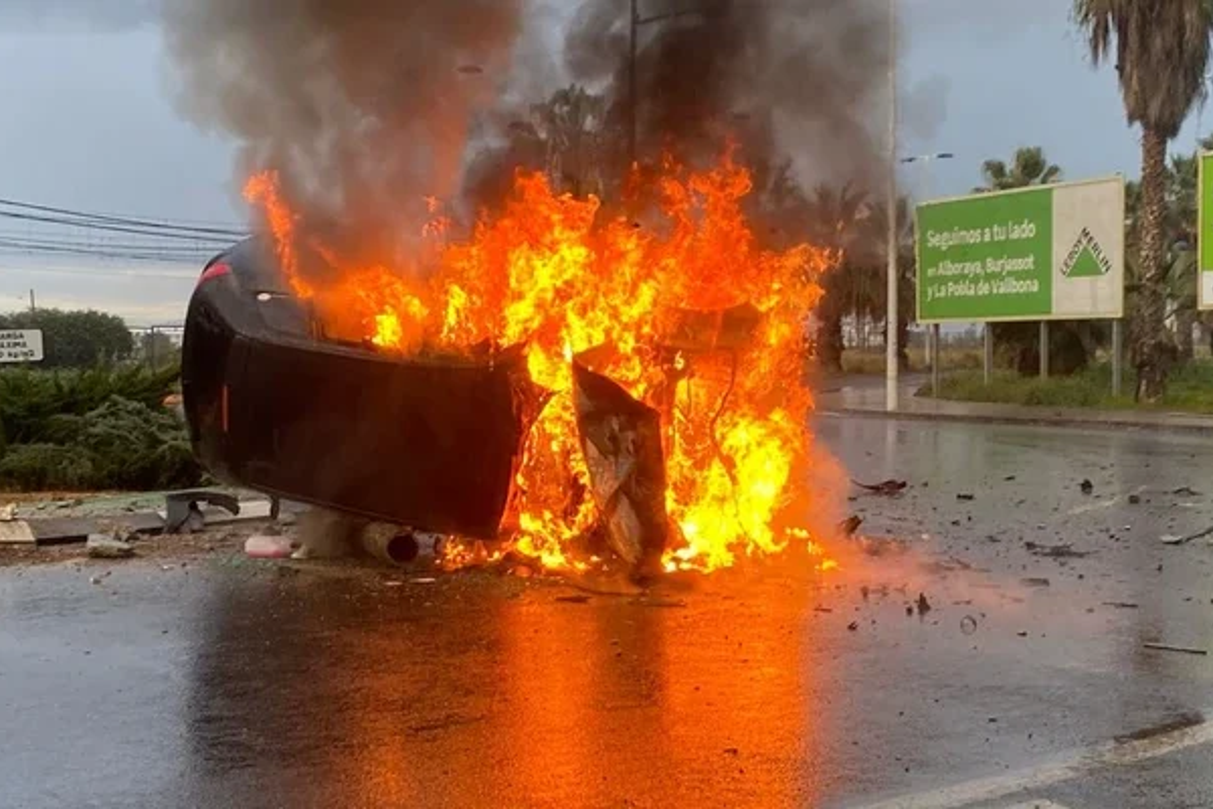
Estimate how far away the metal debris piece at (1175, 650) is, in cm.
596.9
